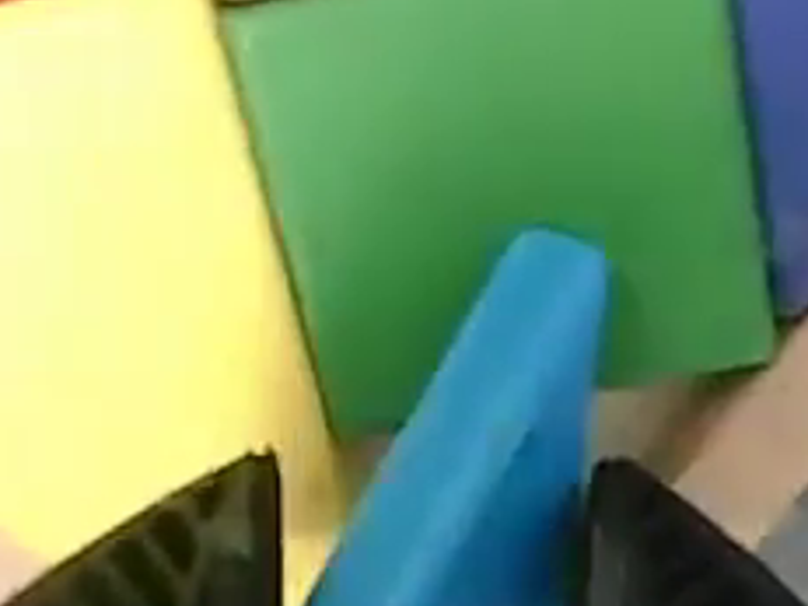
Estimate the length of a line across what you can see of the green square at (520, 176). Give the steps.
Physical size ≈ 3.6 cm
Endpoints: (275, 220), (750, 136)
Size in pixels = √((750 - 275)² + (220 - 136)²) = 482 px
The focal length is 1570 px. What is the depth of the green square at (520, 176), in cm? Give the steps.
Depth = focal length · physical size / size in pixels = 1570 · 3.6 / 482 = 11.7 cm
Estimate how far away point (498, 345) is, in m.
0.116
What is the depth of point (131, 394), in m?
0.127
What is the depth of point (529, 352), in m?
0.115
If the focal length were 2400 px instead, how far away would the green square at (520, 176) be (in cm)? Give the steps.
Depth = focal length · physical size / size in pixels = 2400 · 3.6 / 482 = 17.9 cm
